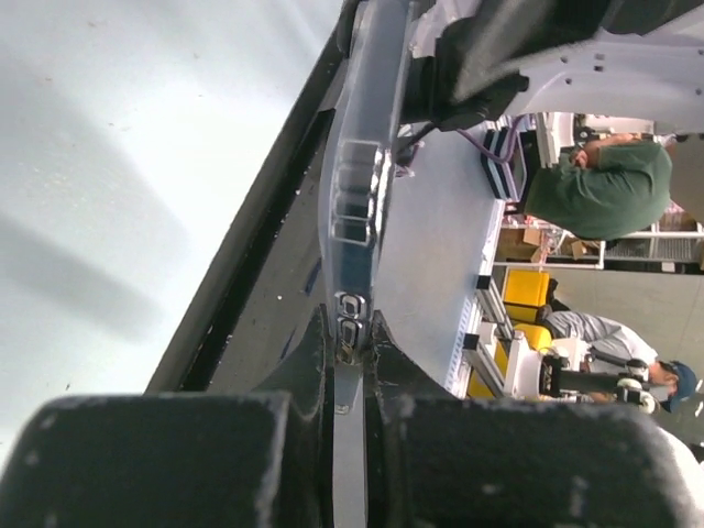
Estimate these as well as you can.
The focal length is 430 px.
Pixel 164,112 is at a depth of 0.259 metres.
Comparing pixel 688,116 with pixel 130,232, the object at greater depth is pixel 688,116.
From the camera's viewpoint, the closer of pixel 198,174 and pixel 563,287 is pixel 198,174.
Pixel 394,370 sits 0.091 metres from the camera.
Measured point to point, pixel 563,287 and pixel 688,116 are 4.403 metres apart.
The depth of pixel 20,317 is 0.202 metres.
